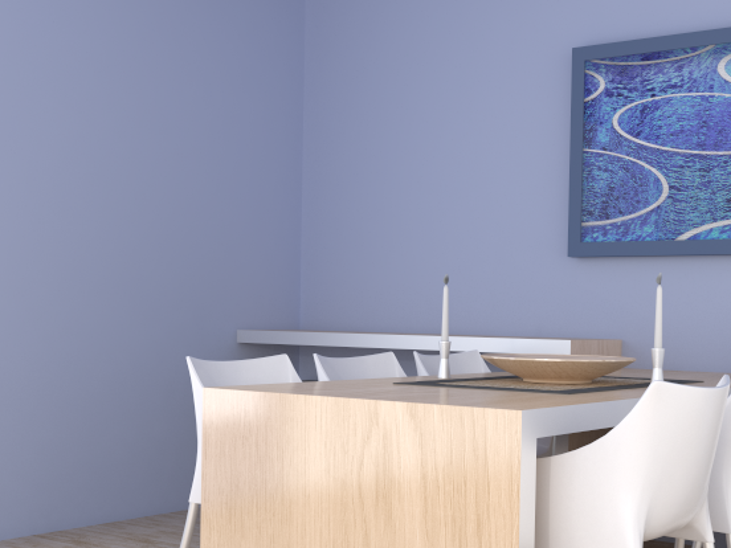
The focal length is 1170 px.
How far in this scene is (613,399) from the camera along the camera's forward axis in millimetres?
3003

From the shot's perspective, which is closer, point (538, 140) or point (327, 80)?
point (538, 140)

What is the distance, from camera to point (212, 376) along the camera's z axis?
3.61 m

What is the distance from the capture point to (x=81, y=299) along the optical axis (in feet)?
16.4

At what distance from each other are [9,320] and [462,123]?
2216 millimetres

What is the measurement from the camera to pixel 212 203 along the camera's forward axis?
5.62 meters

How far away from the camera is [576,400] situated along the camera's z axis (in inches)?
115

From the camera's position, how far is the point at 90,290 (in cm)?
505

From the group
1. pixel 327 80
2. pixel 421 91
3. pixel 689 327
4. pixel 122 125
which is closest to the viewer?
pixel 689 327

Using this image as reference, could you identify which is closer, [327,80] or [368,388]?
[368,388]

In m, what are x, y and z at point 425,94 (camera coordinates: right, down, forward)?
(0.29, -0.85, 5.66)

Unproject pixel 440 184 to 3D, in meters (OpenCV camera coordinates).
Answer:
(0.36, -0.42, 5.59)

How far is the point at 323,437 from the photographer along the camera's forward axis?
293cm

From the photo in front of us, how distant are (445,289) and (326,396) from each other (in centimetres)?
106

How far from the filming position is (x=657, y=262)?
16.0ft

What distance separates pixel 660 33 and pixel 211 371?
8.27 ft

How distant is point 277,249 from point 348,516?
3203 mm

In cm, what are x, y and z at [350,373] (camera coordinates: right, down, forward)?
(-5, 35, 415)

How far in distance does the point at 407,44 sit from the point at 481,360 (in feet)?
5.93

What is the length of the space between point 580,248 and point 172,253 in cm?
184

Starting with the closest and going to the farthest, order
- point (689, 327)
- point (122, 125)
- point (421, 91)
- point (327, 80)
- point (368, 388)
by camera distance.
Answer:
1. point (368, 388)
2. point (689, 327)
3. point (122, 125)
4. point (421, 91)
5. point (327, 80)

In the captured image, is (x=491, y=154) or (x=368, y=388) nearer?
(x=368, y=388)

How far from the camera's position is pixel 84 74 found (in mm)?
5040
